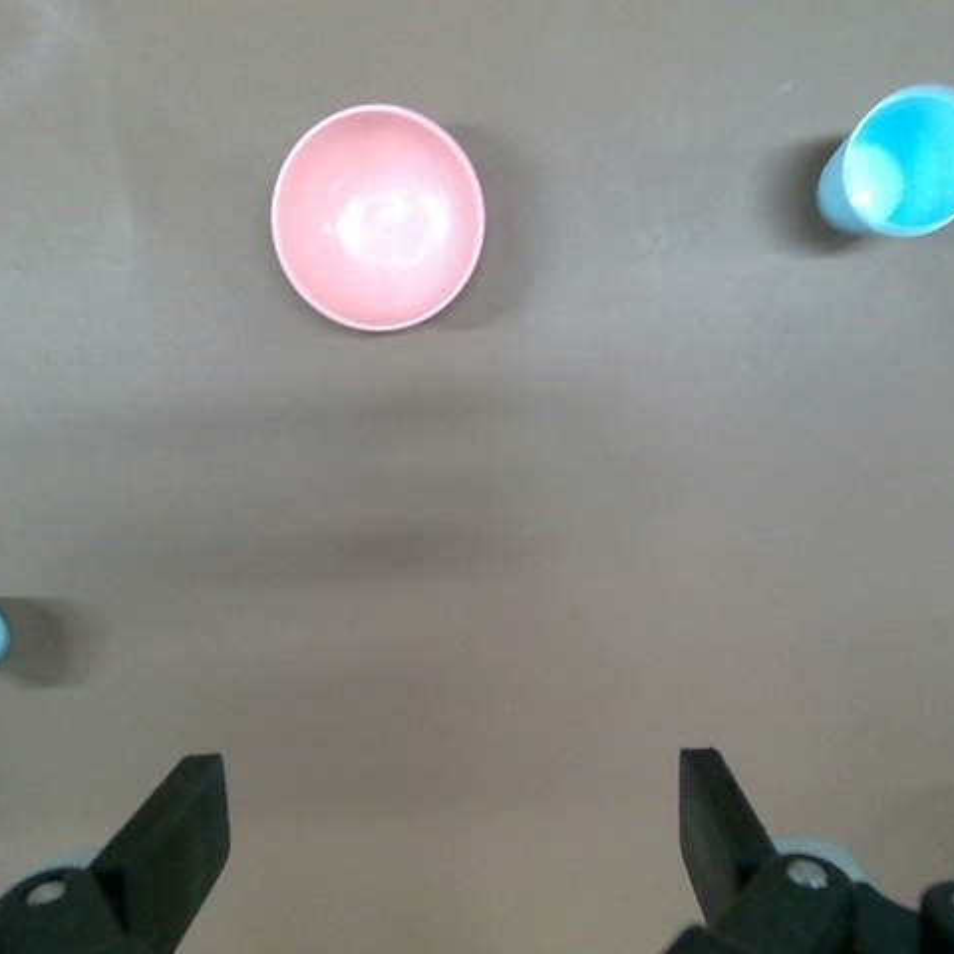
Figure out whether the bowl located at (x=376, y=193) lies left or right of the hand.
left
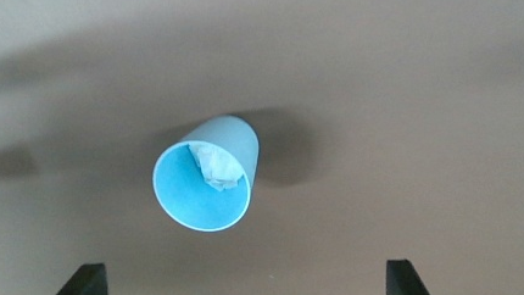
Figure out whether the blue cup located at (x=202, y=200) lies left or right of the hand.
left
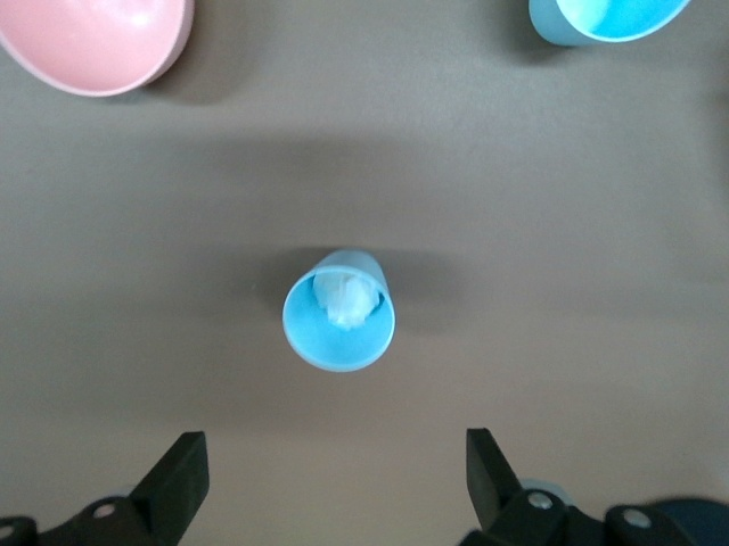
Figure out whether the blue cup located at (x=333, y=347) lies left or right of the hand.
left
